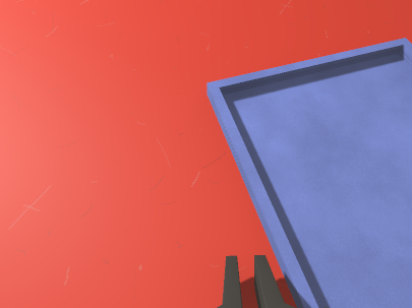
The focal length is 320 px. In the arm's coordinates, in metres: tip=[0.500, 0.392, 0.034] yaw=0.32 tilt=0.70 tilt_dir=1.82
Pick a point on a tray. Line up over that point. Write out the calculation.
Tray: at (389, 196)
Spot straight below the gripper: (244, 274)
Error right in the image ≈ 0.088 m
Error up in the image ≈ 0.042 m
Image right, in the arm's axes = (cos(yaw), sin(yaw)) = (cos(0.32), sin(0.32)) = (0.949, 0.315)
Image up, in the arm's axes = (-sin(yaw), cos(yaw)) = (-0.315, 0.949)
Move = error right · image right + error up · image up = 0.088 · (0.949, 0.315) + 0.042 · (-0.315, 0.949) = (0.070, 0.068) m
Goal = tip + move = (0.500, 0.392) + (0.070, 0.068) = (0.570, 0.460) m
Length of the move = √(0.070² + 0.068²) = 0.098 m
Lined up before the move (within 0.02 m)? 0.098 ≥ 0.02, so no
